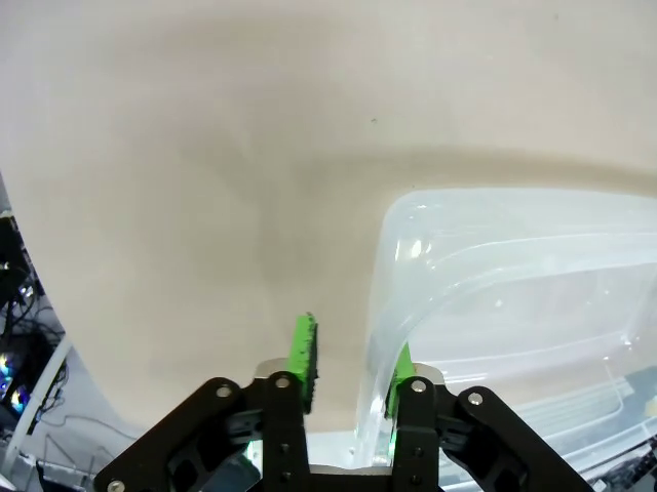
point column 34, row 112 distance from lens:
6.0 inches
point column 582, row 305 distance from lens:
9.7 inches
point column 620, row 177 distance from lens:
7.5 inches
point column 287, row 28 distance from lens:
5.8 inches
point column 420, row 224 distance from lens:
7.9 inches
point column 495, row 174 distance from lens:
7.4 inches
